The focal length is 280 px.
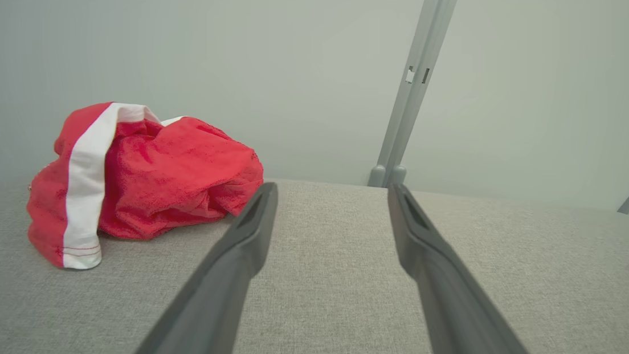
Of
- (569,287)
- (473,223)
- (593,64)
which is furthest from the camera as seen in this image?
(593,64)

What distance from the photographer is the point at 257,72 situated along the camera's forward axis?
1.724 ft

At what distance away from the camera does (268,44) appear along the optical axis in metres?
0.500

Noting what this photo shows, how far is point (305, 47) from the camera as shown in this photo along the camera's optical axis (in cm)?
50.9

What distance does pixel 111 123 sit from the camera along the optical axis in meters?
0.232

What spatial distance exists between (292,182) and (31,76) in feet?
1.719

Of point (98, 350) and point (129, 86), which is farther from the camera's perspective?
point (129, 86)

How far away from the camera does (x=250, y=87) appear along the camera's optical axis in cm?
54.0

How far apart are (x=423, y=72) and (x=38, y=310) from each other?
63.1cm

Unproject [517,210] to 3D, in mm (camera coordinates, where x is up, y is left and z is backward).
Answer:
(-52, -312, -411)

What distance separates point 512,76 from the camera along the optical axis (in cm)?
58.0

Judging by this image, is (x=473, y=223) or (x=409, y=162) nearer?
(x=473, y=223)

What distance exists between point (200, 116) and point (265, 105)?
0.132 metres

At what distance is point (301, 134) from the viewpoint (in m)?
0.605

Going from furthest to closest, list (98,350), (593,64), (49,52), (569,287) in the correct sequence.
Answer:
(593,64), (49,52), (569,287), (98,350)

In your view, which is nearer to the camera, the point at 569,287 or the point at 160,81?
the point at 569,287

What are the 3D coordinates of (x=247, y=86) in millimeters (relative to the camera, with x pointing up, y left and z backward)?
(174, 127, -538)

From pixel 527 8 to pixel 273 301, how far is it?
681 millimetres

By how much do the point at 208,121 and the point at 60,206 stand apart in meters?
0.380

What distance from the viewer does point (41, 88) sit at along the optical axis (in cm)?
49.9

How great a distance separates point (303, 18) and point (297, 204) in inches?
13.59

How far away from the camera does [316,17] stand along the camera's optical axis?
0.483m

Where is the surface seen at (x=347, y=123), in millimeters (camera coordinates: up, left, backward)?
(115, -73, -602)
